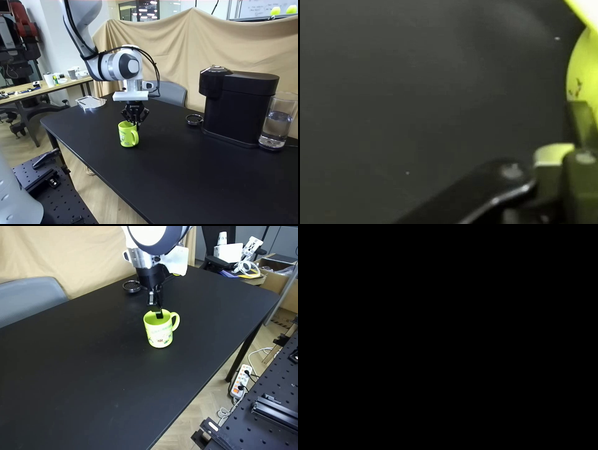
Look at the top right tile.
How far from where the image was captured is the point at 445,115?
248 millimetres

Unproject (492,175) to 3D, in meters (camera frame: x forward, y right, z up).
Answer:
(0.119, 0.010, -0.014)

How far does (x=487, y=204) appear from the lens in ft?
0.360

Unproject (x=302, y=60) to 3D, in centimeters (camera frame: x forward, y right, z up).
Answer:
(25.1, -6.7, 2.4)

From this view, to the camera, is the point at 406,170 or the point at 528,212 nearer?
the point at 528,212

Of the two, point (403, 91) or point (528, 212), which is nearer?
point (528, 212)

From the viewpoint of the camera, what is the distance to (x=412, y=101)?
24.8 centimetres

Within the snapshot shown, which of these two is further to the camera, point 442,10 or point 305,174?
point 305,174

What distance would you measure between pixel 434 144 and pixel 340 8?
76 millimetres

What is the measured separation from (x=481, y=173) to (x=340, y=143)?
0.489ft

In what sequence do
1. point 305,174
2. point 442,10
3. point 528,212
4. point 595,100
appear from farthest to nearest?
point 305,174, point 442,10, point 595,100, point 528,212

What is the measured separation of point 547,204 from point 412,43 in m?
0.139

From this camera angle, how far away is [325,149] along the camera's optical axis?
25.9 centimetres

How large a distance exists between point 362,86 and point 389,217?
2.58 inches

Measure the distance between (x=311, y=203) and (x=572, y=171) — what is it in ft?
0.579

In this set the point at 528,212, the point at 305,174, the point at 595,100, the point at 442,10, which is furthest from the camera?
the point at 305,174

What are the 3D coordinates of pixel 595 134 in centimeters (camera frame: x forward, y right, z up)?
(14.2, 4.1, -0.6)

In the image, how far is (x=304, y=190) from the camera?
10.44 inches

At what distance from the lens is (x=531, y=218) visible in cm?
12.0

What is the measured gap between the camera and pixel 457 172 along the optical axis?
0.831ft

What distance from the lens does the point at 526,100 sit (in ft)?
0.791

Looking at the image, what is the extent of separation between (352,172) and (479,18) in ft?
0.316

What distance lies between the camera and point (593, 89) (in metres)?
0.170
